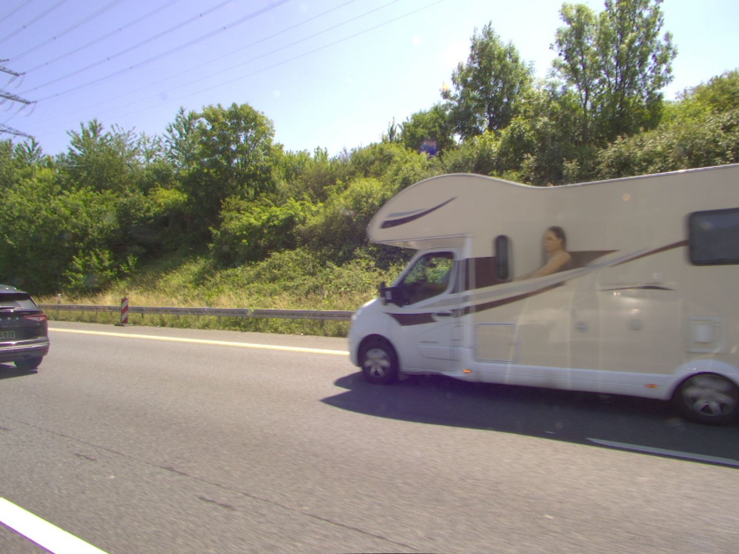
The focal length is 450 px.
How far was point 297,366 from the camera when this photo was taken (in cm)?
894

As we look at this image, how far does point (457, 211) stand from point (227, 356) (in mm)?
6536

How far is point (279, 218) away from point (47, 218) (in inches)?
729

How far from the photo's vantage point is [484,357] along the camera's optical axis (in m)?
6.14

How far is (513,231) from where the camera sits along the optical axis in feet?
19.3

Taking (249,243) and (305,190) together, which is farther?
(305,190)

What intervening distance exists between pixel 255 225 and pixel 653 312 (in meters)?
22.8

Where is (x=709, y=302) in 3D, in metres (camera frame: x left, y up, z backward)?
(-3.69, -0.26, -4.75)

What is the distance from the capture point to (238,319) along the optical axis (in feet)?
58.0

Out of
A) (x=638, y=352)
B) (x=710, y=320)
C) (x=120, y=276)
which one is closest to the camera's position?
(x=710, y=320)

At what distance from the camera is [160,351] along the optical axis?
36.7 feet

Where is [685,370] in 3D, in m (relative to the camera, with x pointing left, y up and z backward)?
(-3.48, -0.99, -4.84)

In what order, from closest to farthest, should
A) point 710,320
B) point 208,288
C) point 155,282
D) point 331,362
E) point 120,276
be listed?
point 710,320, point 331,362, point 208,288, point 155,282, point 120,276

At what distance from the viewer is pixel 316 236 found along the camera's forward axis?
23.7 meters

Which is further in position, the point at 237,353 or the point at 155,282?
the point at 155,282

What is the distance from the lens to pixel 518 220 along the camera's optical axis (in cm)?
586

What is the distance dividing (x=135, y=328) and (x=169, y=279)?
779 centimetres

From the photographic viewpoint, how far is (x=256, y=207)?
28.5m

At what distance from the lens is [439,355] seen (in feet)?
21.5

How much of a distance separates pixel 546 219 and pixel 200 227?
31.4 meters

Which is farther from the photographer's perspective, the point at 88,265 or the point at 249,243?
the point at 88,265

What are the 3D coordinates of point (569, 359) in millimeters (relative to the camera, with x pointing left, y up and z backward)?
(-2470, -985, -5474)

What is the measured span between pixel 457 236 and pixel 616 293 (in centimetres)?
213
